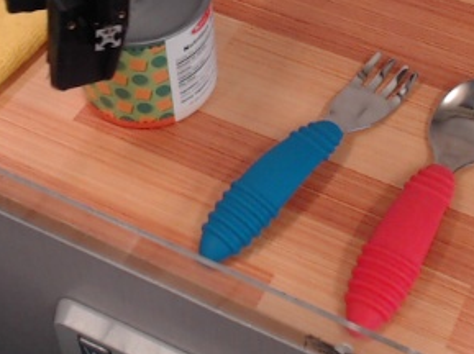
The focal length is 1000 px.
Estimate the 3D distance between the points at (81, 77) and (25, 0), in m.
0.059
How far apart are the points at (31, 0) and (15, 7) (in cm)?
0.8
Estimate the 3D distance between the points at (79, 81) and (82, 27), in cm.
3.7
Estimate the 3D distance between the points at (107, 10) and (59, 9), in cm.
1.8
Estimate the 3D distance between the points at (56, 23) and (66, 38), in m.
0.007
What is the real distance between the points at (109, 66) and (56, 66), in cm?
2.3
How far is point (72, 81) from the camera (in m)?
0.396
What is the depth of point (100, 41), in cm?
37.2
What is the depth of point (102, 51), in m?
0.400
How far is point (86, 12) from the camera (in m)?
0.371
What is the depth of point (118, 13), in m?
0.380
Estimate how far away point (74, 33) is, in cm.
37.5
